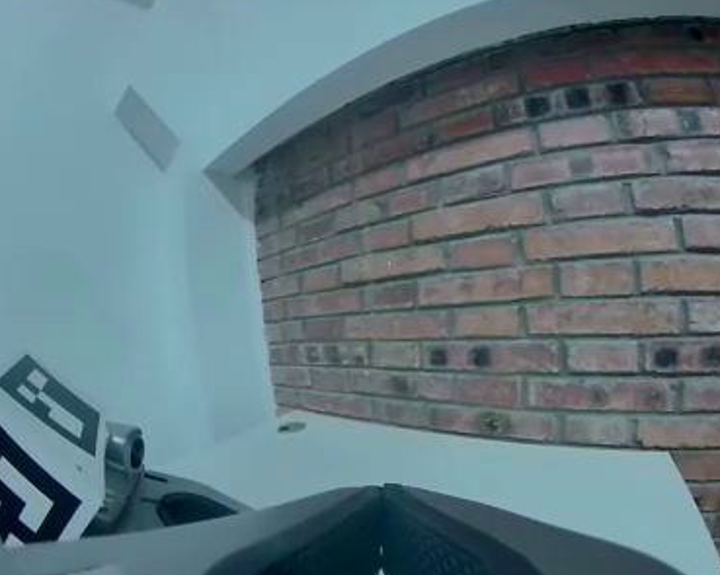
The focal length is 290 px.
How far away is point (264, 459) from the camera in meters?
0.469

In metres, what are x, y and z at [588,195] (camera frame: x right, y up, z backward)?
(0.333, 0.153, -0.372)

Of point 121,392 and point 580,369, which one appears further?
point 121,392

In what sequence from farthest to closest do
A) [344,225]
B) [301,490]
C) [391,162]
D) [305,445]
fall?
1. [344,225]
2. [391,162]
3. [305,445]
4. [301,490]

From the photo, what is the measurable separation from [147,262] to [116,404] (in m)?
0.366

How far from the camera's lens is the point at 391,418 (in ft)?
1.826

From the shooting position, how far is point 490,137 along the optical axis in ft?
1.518

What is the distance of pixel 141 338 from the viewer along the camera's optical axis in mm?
659

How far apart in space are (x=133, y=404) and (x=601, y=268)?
3.293 ft

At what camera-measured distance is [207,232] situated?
741mm

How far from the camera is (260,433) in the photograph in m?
0.588

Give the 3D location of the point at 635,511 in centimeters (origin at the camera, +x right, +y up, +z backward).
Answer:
(30.5, -23.2, -18.2)

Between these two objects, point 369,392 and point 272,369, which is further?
point 272,369

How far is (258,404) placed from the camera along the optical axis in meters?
0.755

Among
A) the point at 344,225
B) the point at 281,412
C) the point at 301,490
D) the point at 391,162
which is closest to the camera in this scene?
the point at 301,490

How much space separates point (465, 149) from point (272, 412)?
31.21 inches

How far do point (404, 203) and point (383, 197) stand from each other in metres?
0.052

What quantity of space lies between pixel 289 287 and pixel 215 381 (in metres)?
0.302

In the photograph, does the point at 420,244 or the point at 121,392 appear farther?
the point at 121,392

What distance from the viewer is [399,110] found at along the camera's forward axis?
569 millimetres

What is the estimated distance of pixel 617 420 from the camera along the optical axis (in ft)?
1.040

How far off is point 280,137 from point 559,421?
2.640ft

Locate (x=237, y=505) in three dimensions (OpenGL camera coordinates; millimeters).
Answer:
(-86, -140, -155)
